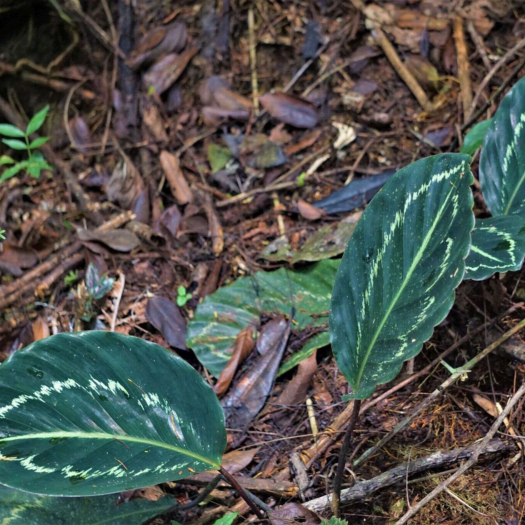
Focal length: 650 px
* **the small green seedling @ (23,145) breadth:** 6.8 cm
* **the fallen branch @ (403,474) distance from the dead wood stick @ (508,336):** 14.1 cm
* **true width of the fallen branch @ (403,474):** 1.1 cm
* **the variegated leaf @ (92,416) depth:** 45.2 cm
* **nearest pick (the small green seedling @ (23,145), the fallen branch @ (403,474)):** The fallen branch
